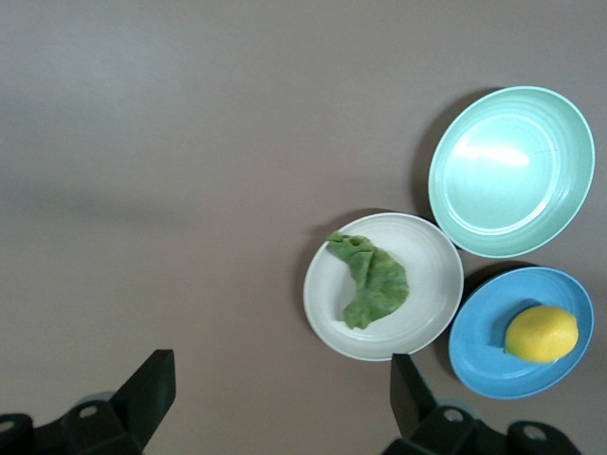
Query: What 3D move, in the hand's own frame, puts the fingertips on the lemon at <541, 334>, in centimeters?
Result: Right 29.9 centimeters, down 8.9 centimeters, forward 27.8 centimeters.
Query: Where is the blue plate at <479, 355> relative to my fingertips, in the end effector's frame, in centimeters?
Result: Right 24.8 centimeters, down 13.9 centimeters, forward 32.8 centimeters.
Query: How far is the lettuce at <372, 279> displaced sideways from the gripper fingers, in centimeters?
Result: Right 9.0 centimeters.
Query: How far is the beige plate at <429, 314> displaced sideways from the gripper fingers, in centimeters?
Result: Right 16.8 centimeters.
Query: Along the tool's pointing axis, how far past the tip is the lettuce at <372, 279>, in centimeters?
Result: 28.7 centimeters.
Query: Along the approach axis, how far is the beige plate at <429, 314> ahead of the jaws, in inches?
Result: 12.0 inches.
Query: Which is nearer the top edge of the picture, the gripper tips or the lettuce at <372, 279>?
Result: The lettuce at <372, 279>.
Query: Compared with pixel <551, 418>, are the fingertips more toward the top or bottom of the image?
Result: Top.
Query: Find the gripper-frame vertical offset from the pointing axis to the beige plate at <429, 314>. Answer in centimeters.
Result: Down 7.1 centimeters.
